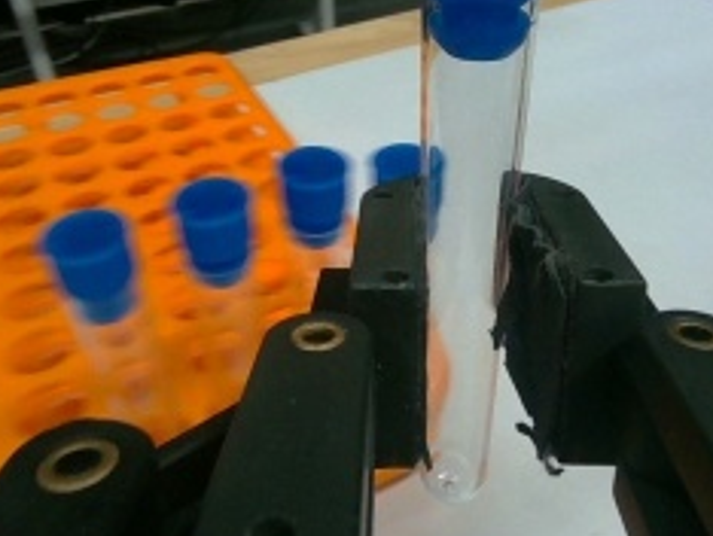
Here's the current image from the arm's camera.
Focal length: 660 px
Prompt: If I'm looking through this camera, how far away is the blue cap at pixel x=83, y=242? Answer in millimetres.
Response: The blue cap at pixel x=83, y=242 sits 123 mm from the camera.

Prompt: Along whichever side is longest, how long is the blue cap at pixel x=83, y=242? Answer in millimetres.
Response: The object referred to as the blue cap at pixel x=83, y=242 is roughly 22 mm long.

